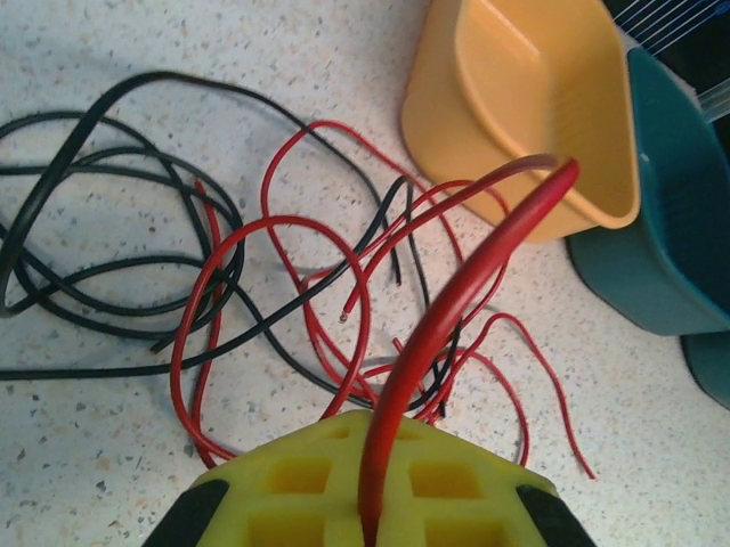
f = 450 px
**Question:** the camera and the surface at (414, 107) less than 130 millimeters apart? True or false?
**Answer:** False

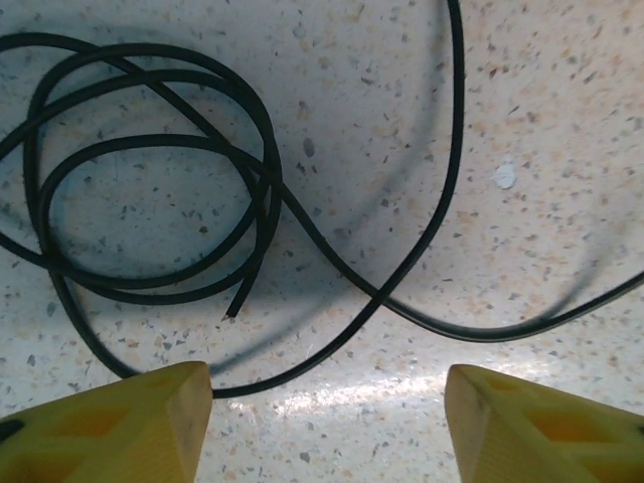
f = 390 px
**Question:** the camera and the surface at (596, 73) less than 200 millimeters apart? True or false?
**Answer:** True

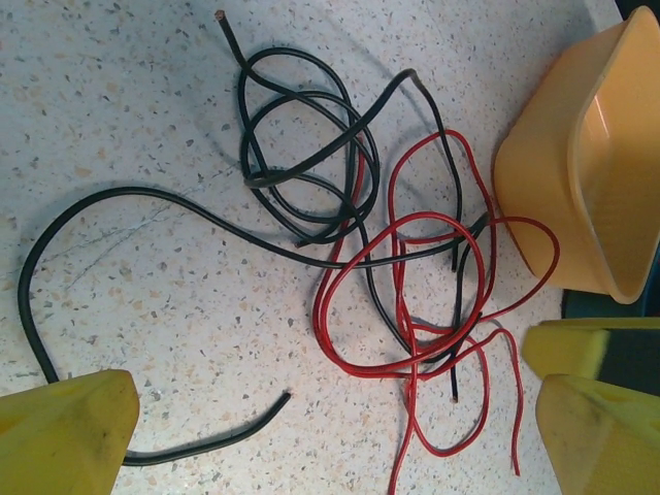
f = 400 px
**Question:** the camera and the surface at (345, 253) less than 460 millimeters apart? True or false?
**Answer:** True

